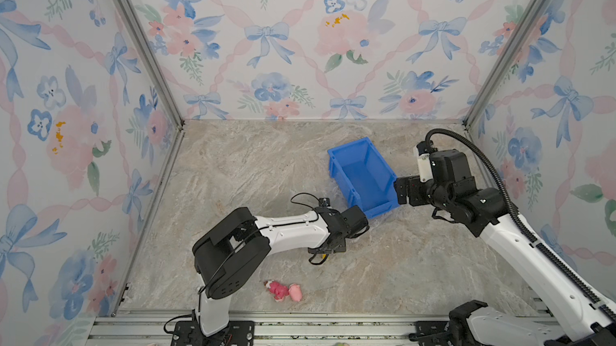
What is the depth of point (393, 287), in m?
0.834
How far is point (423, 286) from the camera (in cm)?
83.8
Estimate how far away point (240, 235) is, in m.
0.534
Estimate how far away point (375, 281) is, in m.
0.845
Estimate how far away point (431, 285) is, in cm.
83.8
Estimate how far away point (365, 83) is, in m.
1.121
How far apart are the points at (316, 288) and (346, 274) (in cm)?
9.4
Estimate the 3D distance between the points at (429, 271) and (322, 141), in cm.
56.6
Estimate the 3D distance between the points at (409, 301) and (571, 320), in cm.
44.4
